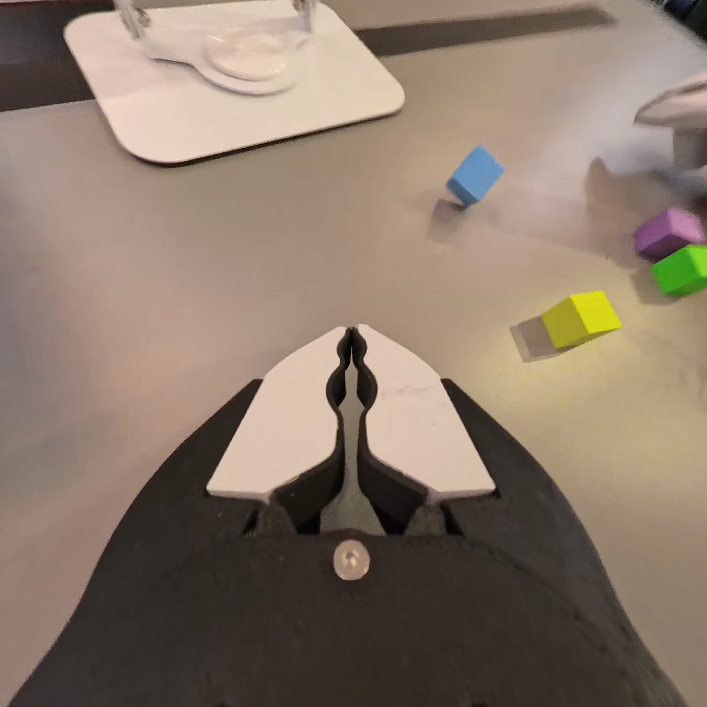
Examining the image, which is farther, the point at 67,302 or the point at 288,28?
the point at 288,28

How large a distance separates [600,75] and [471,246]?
33.2 cm

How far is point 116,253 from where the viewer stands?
0.168 meters

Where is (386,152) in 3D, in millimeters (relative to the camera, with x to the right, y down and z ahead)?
(26, -159, 235)

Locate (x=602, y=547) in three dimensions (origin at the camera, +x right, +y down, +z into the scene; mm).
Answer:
(131, 102, 156)

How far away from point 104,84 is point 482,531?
332 mm

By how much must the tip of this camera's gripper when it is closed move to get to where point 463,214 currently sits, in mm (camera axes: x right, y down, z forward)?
(84, -96, 83)

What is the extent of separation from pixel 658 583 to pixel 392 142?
328mm

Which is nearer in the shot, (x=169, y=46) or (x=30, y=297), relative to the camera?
(x=30, y=297)

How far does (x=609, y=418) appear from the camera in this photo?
0.184 m

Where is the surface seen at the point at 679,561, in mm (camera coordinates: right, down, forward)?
(176, 112, 160)

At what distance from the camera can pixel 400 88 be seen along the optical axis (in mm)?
261

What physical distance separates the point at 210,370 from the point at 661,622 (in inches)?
10.22

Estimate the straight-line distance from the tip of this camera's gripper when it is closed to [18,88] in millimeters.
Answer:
283

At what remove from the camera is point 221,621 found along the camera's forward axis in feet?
0.140

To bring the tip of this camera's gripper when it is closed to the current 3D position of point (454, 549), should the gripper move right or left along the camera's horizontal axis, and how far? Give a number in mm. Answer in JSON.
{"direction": "right", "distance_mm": 17}

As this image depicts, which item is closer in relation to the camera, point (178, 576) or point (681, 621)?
point (178, 576)

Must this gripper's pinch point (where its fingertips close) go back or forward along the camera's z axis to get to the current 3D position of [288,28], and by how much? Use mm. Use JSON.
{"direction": "forward", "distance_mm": 115}

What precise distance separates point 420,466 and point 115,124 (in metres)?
0.277

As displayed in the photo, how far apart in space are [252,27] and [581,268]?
1.086 ft

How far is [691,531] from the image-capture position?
167mm

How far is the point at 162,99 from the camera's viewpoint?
0.688 feet

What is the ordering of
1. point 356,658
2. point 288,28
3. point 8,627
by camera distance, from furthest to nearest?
point 288,28
point 8,627
point 356,658

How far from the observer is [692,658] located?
0.473ft

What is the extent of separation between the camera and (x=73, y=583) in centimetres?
11.6

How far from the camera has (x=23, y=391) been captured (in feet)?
0.448

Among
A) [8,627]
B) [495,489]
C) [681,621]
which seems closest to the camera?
[495,489]
